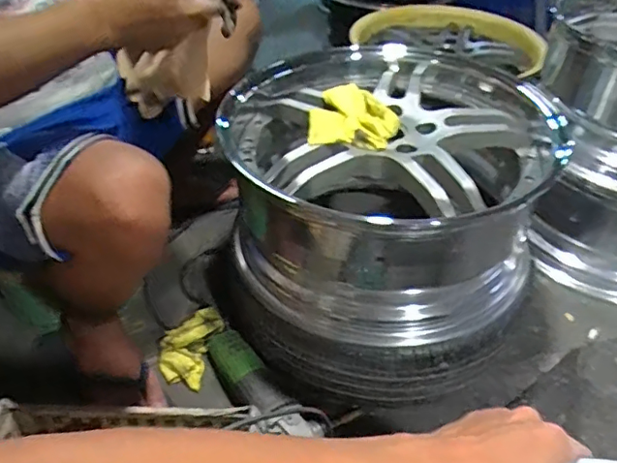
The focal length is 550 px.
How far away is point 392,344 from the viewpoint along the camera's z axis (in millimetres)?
781

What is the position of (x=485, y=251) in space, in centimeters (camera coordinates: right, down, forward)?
(24.0, 2.7, 75.1)

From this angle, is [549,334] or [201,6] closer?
[201,6]

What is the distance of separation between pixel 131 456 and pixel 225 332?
65.6cm

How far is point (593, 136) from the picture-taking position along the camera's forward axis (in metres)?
1.017

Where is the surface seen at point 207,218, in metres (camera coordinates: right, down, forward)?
(-0.237, -0.031, 1.305)

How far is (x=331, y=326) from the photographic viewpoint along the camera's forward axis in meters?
0.849

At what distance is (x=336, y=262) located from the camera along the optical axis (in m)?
0.803

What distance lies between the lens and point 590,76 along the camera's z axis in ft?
3.156

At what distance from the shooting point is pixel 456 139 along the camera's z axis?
31.88 inches

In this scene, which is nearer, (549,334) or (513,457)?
(513,457)

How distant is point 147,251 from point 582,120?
31.60 inches

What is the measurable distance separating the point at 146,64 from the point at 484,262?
1.731ft

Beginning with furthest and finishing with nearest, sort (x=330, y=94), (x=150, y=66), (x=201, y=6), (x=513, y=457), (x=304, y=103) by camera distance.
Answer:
(x=304, y=103), (x=330, y=94), (x=150, y=66), (x=201, y=6), (x=513, y=457)

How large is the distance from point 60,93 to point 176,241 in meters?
0.520

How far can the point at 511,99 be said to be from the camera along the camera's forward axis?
0.807m

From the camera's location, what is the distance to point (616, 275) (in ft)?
3.709

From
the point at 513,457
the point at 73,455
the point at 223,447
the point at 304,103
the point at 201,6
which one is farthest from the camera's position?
the point at 304,103

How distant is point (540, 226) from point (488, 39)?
693mm

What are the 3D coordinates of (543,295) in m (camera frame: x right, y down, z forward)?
(0.446, 0.122, 1.051)

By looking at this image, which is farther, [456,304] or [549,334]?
[549,334]

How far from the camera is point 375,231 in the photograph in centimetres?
69.8

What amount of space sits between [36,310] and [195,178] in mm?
402
